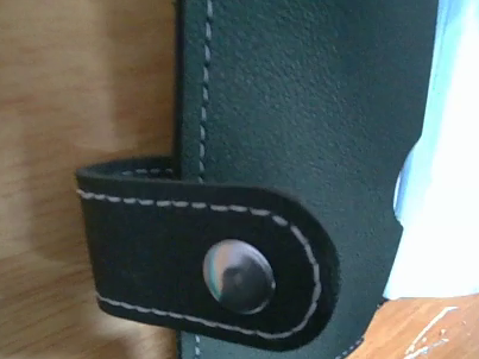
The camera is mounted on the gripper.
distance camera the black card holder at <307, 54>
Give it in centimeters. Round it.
approx. 8 centimeters
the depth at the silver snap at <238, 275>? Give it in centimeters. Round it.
approx. 6 centimeters
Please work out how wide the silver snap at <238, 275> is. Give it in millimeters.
approx. 11 millimeters
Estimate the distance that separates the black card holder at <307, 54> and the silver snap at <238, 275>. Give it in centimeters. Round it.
approx. 4 centimeters
